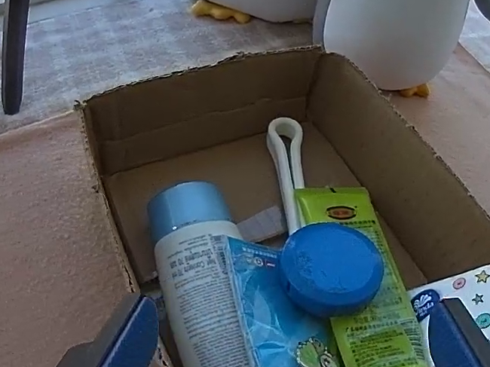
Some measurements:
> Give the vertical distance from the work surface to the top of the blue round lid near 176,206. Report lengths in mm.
40 mm
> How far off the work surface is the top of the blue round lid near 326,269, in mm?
49 mm
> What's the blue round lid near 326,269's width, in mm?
50 mm
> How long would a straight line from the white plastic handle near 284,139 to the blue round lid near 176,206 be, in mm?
100 mm
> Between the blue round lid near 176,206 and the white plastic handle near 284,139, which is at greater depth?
The white plastic handle
